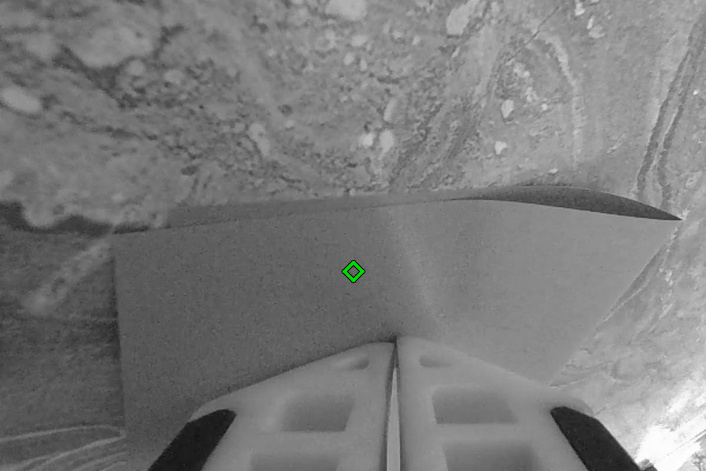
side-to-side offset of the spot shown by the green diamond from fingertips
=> 0.006 metres left.
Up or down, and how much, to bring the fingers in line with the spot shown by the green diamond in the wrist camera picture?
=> 0.030 metres up.
